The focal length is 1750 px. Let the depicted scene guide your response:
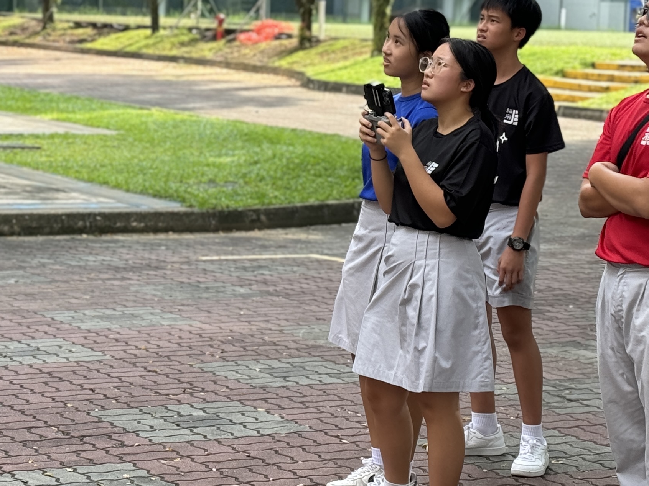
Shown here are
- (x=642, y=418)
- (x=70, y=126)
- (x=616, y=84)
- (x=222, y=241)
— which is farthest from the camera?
(x=616, y=84)

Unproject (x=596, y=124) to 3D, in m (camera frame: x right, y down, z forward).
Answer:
(4.28, -1.88, 27.86)

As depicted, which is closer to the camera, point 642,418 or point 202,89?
point 642,418

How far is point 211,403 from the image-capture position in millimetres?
7499

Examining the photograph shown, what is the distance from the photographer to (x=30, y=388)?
765 centimetres

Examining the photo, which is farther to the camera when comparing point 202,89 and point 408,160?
point 202,89

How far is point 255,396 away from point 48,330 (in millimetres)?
1776

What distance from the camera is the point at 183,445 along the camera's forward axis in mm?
6780

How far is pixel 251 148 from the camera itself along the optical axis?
61.7ft

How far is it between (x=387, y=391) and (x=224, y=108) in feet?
72.2

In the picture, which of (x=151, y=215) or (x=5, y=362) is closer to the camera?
(x=5, y=362)

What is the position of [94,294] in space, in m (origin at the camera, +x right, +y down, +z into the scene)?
(-1.35, 0.30, 10.28)

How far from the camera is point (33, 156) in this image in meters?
17.2

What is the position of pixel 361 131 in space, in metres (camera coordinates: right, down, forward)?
(0.12, -0.34, 5.43)

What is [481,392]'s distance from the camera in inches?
257

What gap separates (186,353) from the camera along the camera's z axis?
28.1 feet

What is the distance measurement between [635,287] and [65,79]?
2882 cm

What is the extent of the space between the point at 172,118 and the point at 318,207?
9048 millimetres

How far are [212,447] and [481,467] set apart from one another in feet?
3.38

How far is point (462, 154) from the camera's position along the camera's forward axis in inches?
216

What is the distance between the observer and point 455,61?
5471 mm

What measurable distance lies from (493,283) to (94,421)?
1.74 m

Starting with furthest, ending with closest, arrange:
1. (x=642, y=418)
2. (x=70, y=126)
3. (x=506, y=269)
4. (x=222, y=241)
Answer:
(x=70, y=126) > (x=222, y=241) > (x=506, y=269) > (x=642, y=418)
